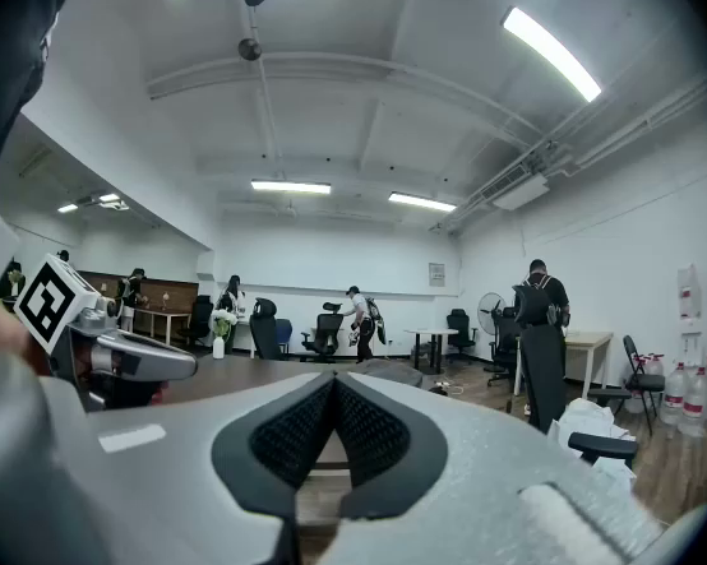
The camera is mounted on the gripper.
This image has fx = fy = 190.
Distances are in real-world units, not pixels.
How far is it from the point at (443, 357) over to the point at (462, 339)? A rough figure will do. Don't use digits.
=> fifty-five centimetres
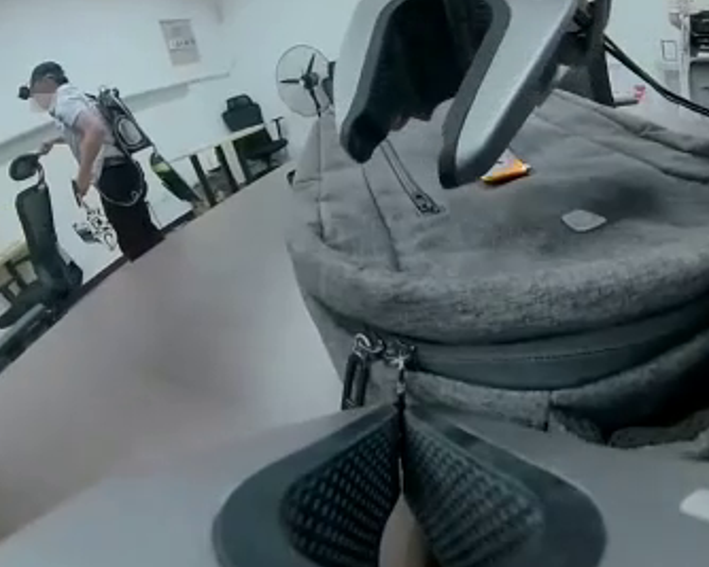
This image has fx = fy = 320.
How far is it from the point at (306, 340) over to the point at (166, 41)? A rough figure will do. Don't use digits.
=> three hundred ninety-eight centimetres
